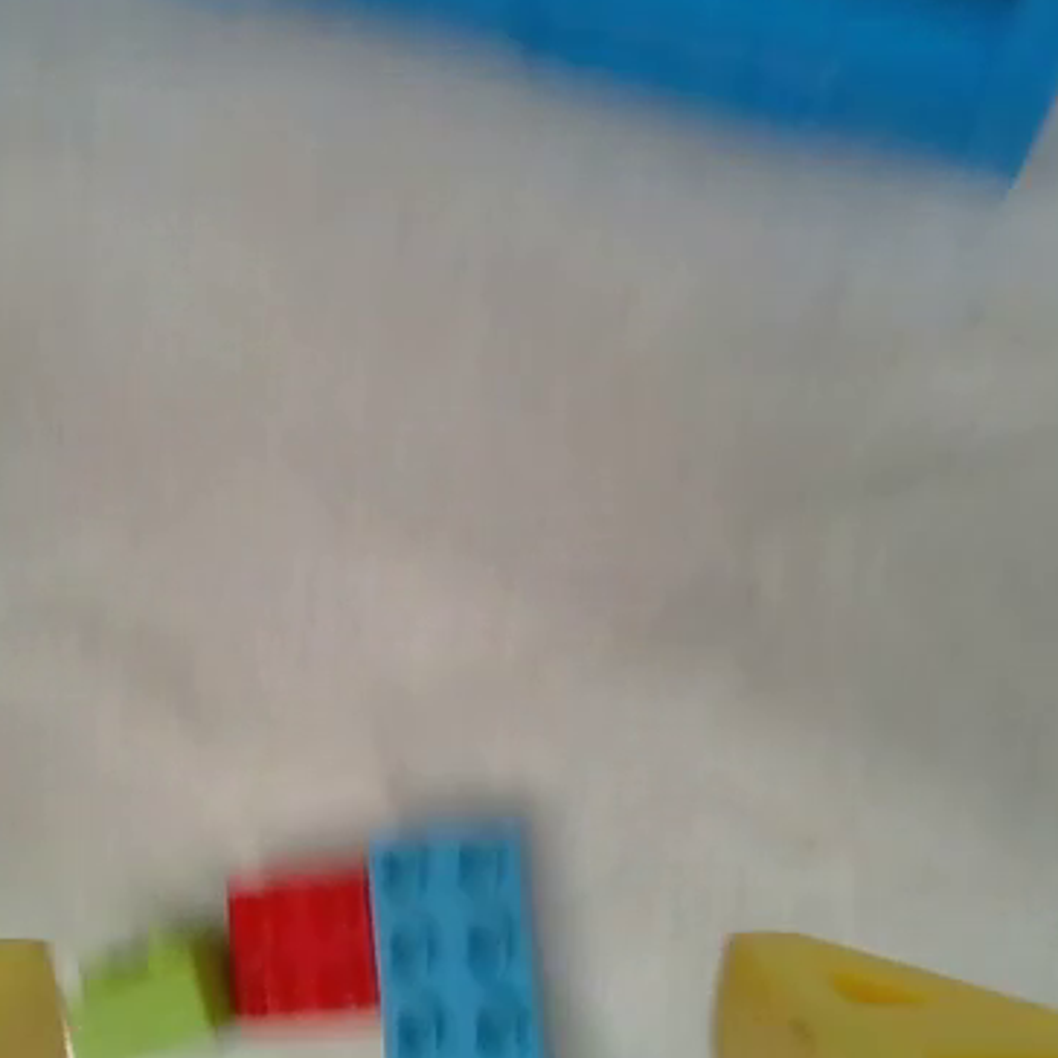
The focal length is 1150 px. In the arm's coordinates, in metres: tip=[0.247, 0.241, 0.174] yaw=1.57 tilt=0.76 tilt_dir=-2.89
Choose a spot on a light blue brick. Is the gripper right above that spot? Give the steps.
Light blue brick: at (463, 995)
Going straight down, the gripper lands at: (558, 929)
Error right in the picture: about -0.018 m
Error up in the picture: about -0.013 m
Picture right, in the arm's axes = (cos(yaw), sin(yaw)) = (cos(1.57), sin(1.57)) = (0.001, 1.000)
Picture up, in the arm's axes = (-sin(yaw), cos(yaw)) = (-1.000, 0.001)
Move = error right * picture right + error up * picture up = -0.018 * (0.001, 1.000) + (-0.013) * (-1.000, 0.001) = (0.013, -0.018) m
New position = tip + move = (0.247, 0.241) + (0.013, -0.018) = (0.260, 0.223) m
Distance to move = sqrt(0.013^2 + (-0.018)^2) = 0.022 m
Lined up (within 0.02 m)? 0.022 >= 0.02, so no
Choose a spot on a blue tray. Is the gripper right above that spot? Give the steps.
Blue tray: at (760, 42)
Going straight down, the gripper lands at: (558, 929)
Error right in the picture: about 0.054 m
Error up in the picture: about 0.170 m
Picture right, in the arm's axes = (cos(yaw), sin(yaw)) = (cos(1.57), sin(1.57)) = (0.001, 1.000)
Picture up, in the arm's axes = (-sin(yaw), cos(yaw)) = (-1.000, 0.001)
Move = error right * picture right + error up * picture up = 0.054 * (0.001, 1.000) + 0.170 * (-1.000, 0.001) = (-0.170, 0.054) m
New position = tip + move = (0.247, 0.241) + (-0.170, 0.054) = (0.077, 0.295) m
Distance to move = sqrt((-0.170)^2 + 0.054^2) = 0.178 m
Lined up (within 0.02 m)? 0.178 >= 0.02, so no
